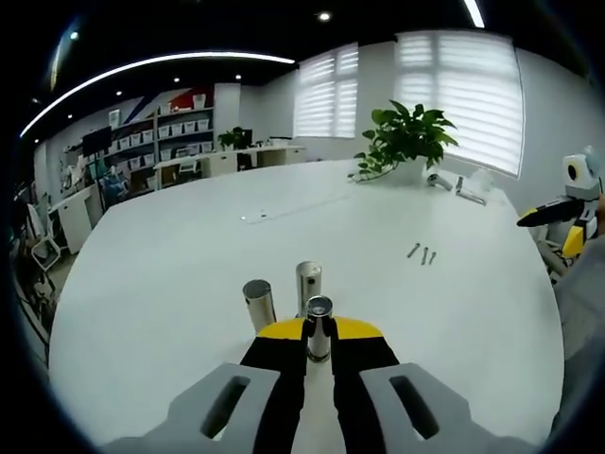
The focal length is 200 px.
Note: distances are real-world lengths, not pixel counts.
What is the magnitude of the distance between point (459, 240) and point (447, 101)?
2406 millimetres

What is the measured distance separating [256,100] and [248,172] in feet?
16.870

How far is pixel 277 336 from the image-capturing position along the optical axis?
3.30 inches

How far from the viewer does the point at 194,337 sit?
14.5cm

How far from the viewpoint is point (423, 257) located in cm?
27.7

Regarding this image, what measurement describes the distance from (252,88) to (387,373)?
610.0 cm

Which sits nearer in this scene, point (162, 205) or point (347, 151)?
point (162, 205)

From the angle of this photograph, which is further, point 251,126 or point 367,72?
point 251,126

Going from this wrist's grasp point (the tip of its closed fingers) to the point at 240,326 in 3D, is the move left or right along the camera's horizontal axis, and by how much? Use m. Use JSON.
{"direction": "left", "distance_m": 0.076}

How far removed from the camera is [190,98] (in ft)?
10.864

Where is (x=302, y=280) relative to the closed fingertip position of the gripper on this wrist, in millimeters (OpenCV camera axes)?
(-14, -22, 31)

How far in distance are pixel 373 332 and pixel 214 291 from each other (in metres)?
0.190

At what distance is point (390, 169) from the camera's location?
74.8 cm

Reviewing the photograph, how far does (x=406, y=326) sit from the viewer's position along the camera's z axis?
168 mm

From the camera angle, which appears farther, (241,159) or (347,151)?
(241,159)

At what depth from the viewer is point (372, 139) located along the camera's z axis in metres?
0.739

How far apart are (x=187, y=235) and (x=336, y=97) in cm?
352.6

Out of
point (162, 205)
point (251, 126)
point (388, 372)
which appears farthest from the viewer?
point (251, 126)

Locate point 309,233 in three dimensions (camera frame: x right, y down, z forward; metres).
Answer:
(-0.012, 0.003, 0.340)

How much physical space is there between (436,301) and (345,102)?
11.268 feet

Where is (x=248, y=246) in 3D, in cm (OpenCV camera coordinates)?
(-10.5, 2.3, 29.5)

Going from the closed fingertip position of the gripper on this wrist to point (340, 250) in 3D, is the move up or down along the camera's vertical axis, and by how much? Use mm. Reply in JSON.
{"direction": "up", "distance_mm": 31}

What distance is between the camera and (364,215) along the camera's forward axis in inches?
16.67

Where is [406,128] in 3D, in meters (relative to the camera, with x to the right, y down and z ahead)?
(0.358, -0.413, 0.669)

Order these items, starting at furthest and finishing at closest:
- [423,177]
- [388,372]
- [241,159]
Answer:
[241,159], [423,177], [388,372]

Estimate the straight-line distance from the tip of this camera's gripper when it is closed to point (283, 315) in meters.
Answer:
0.081

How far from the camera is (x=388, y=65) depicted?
1976 millimetres
